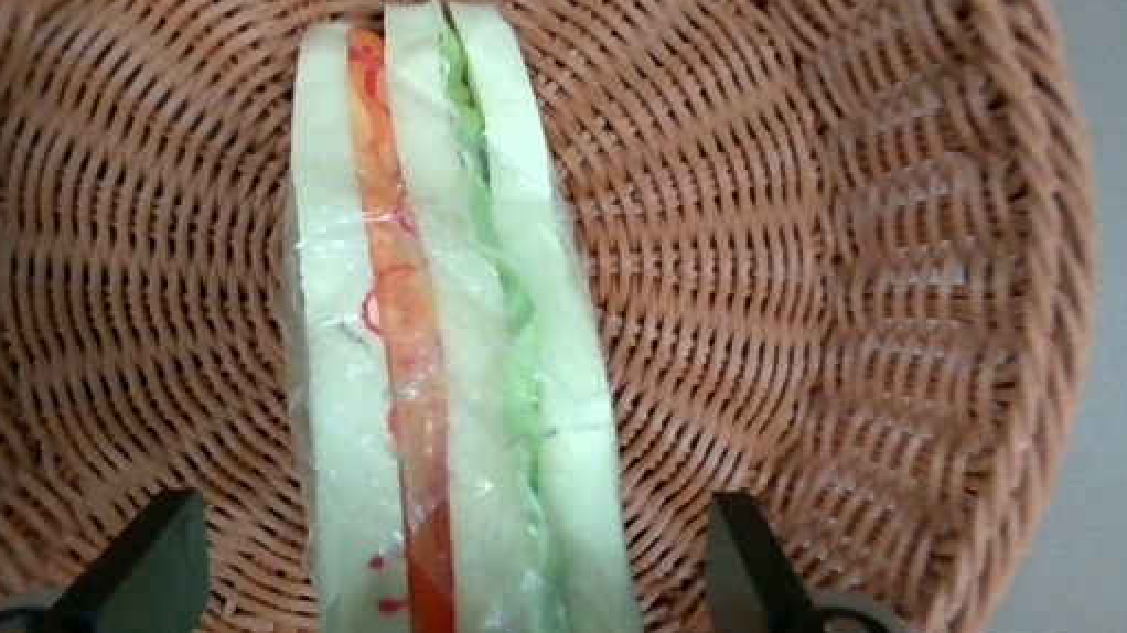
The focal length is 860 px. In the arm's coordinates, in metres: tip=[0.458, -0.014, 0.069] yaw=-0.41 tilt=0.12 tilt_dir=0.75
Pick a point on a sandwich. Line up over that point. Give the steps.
Sandwich: at (446, 444)
Spot straight below the gripper: (463, 508)
Gap right in the image ≈ -0.002 m
Gap up in the image ≈ 0.022 m
Image right, in the arm's axes = (cos(yaw), sin(yaw)) = (cos(-0.41), sin(-0.41)) = (0.917, -0.399)
Image up, in the arm's axes = (-sin(yaw), cos(yaw)) = (0.399, 0.917)
Move = gap right * image right + gap up * image up = -0.002 * (0.917, -0.399) + 0.022 * (0.399, 0.917) = (0.007, 0.021) m
New position = tip + move = (0.458, -0.014) + (0.007, 0.021) = (0.465, 0.007) m
Distance to move = sqrt(0.007^2 + 0.021^2) = 0.022 m
Lined up before the move (within 0.02 m)? 0.022 >= 0.02, so no
